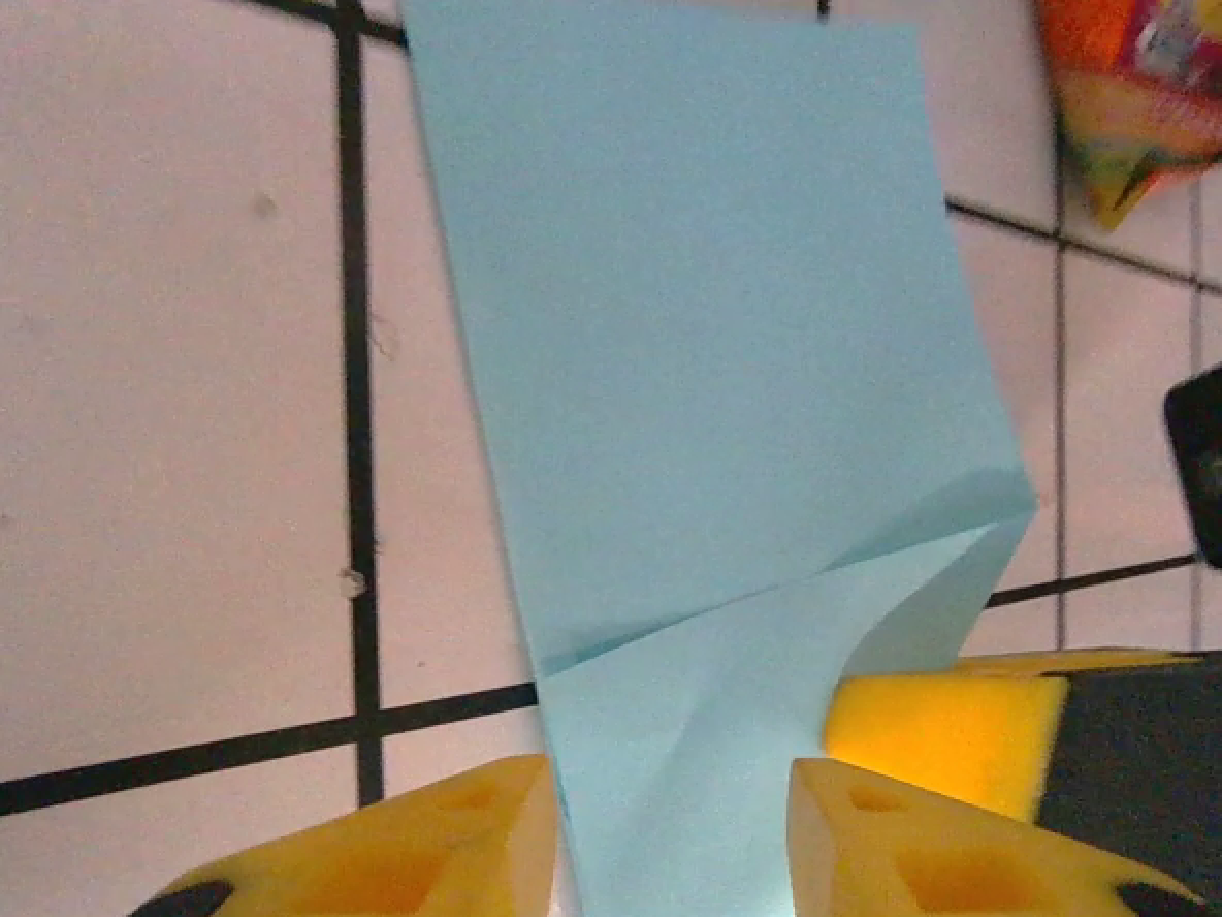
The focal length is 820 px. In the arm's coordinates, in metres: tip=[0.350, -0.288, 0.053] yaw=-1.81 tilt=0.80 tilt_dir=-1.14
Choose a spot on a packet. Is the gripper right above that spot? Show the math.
Packet: at (1171, 85)
Going straight down, the gripper lands at: (488, 716)
Gap right in the picture ≈ 0.190 m
Gap up in the picture ≈ 0.147 m
Picture right, in the arm's axes = (cos(yaw), sin(yaw)) = (cos(-1.81), sin(-1.81)) = (-0.237, -0.972)
Picture up, in the arm's axes = (-sin(yaw), cos(yaw)) = (0.972, -0.237)
Move = gap right · picture right + gap up · picture up = 0.190 · (-0.237, -0.972) + 0.147 · (0.972, -0.237) = (0.098, -0.220) m
Target = tip + move = (0.350, -0.288) + (0.098, -0.220) = (0.448, -0.508) m
Length of the move = √(0.098² + (-0.220)²) = 0.241 m
Lined up (within 0.02 m)? 0.241 ≥ 0.02, so no
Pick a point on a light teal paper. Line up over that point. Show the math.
Light teal paper: at (764, 492)
Going straight down, the gripper lands at: (488, 716)
Gap right in the picture ≈ 0.059 m
Gap up in the picture ≈ 0.035 m
Picture right, in the arm's axes = (cos(yaw), sin(yaw)) = (cos(-1.81), sin(-1.81)) = (-0.237, -0.972)
Picture up, in the arm's axes = (-sin(yaw), cos(yaw)) = (0.972, -0.237)
Move = gap right · picture right + gap up · picture up = 0.059 · (-0.237, -0.972) + 0.035 · (0.972, -0.237) = (0.020, -0.066) m
Target = tip + move = (0.350, -0.288) + (0.020, -0.066) = (0.370, -0.354) m
Length of the move = √(0.020² + (-0.066)²) = 0.069 m
Lined up before the move (within 0.02 m)? 0.069 ≥ 0.02, so no
